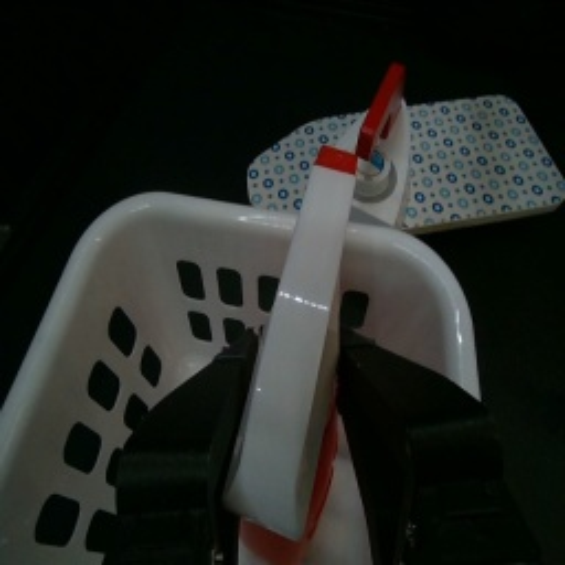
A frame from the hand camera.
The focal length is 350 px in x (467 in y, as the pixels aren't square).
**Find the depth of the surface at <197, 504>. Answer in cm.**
Roughly 6.9 cm

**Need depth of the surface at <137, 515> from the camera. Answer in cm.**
Roughly 6.9 cm

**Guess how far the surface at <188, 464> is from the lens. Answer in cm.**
Roughly 7.0 cm

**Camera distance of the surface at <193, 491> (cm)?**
Roughly 6.9 cm

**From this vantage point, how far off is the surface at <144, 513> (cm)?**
Roughly 6.9 cm

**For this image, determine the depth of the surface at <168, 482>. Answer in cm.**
Roughly 6.9 cm

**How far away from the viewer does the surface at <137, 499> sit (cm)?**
Roughly 6.9 cm

